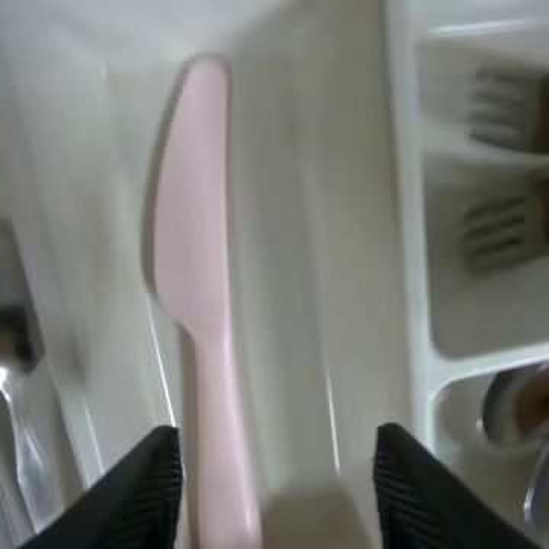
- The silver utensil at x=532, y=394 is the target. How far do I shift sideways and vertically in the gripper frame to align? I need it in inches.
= 3.4 to the right, 1.5 down
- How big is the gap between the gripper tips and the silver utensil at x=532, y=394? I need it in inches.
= 4.4
